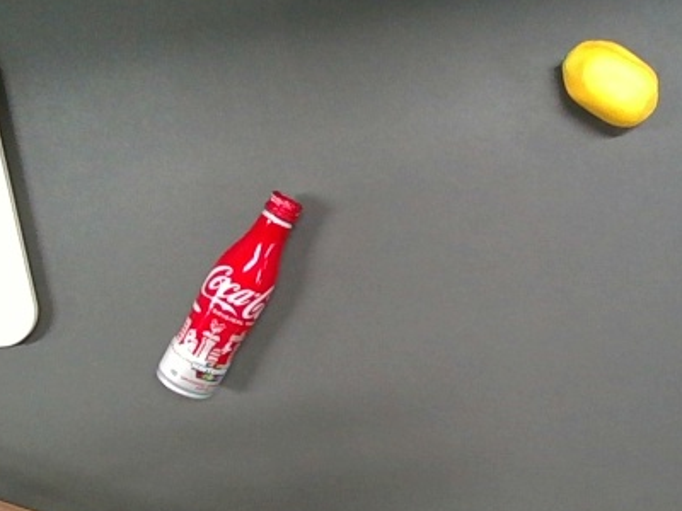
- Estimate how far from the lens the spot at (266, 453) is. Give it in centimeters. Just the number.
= 61.0
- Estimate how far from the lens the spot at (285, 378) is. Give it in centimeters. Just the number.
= 60.0
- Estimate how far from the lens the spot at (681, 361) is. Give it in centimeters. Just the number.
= 55.1
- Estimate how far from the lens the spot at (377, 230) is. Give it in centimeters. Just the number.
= 57.6
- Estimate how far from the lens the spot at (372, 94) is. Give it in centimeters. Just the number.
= 56.5
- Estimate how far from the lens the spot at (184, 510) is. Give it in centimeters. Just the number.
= 62.7
